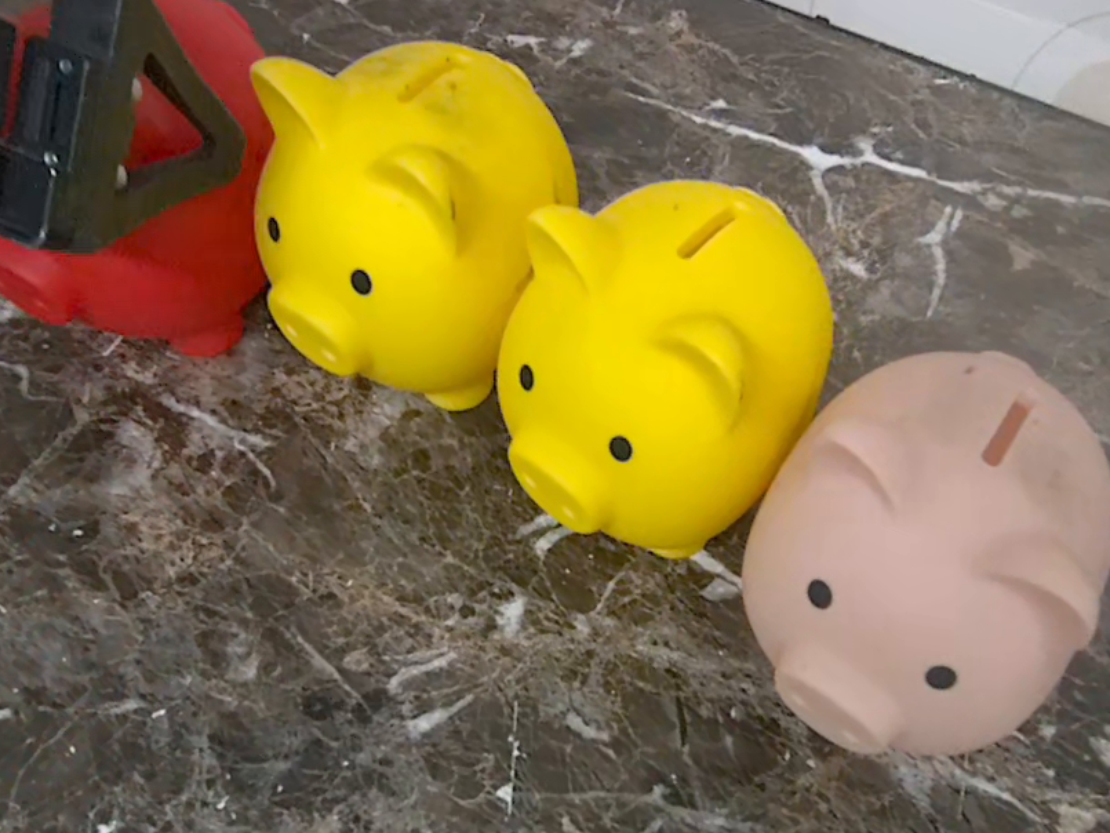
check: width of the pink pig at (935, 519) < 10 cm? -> Yes
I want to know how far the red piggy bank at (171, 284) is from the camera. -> 32.6 cm
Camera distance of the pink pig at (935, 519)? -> 23.3 cm
